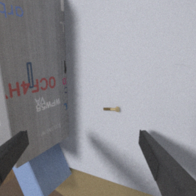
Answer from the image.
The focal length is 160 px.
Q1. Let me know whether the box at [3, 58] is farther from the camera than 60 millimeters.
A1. Yes.

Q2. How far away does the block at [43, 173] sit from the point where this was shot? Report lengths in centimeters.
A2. 17.7 centimeters from the camera.

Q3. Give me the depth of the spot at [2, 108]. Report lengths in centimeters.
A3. It's about 12.3 centimeters away.

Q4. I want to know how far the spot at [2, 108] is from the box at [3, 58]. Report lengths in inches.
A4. ~1.5 inches

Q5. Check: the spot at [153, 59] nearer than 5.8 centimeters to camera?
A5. No.

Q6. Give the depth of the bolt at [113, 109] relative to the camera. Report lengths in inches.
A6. Estimated at 5.6 inches.

